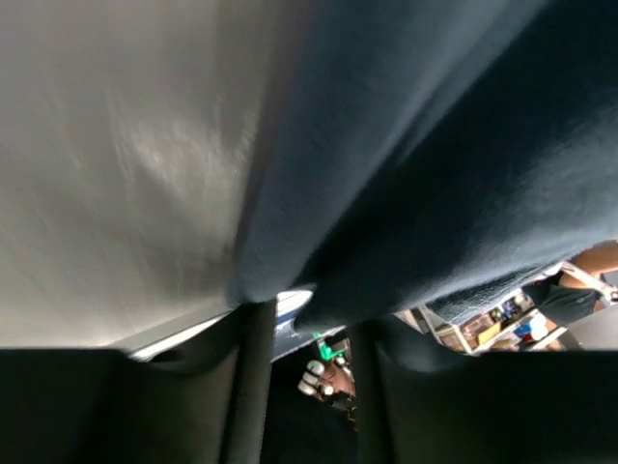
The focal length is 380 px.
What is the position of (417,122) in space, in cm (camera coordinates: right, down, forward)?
(1.9, -1.9, 6.4)

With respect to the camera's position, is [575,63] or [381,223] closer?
[575,63]

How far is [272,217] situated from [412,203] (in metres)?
0.03

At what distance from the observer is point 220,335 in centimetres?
8.5

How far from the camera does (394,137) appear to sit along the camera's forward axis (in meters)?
0.07

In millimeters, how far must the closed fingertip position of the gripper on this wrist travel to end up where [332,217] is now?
69

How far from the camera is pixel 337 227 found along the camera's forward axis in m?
0.09

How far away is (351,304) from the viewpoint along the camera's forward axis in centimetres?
10.3

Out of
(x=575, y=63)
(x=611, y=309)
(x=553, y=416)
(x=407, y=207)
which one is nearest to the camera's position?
(x=553, y=416)

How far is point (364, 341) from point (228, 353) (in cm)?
3.1

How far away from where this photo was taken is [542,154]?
0.07 meters

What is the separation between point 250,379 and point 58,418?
0.05 metres

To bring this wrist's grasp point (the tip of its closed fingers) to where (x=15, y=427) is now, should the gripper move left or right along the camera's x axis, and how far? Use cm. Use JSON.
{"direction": "left", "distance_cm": 2.1}

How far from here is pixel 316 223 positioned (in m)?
0.09

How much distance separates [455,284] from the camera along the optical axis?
87 millimetres

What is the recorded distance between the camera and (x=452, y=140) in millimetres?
69

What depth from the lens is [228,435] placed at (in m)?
0.06

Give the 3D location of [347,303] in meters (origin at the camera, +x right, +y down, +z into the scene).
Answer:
(0.011, 0.020, 0.105)

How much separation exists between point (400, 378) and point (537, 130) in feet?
0.16

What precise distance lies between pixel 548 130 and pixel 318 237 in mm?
51

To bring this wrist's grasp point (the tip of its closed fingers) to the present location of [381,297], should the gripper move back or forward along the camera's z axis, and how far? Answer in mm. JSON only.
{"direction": "back", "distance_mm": 53}

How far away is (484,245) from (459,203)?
1.1 centimetres

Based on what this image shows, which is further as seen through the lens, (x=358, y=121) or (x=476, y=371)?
(x=358, y=121)

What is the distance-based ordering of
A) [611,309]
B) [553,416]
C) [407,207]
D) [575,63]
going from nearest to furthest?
[553,416], [575,63], [407,207], [611,309]

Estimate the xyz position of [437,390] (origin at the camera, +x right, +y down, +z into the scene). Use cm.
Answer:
(1.4, 1.7, 4.1)

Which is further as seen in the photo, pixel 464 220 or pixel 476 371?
pixel 464 220

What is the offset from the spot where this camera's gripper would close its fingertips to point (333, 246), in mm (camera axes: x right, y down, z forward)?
(8, -14, -53)
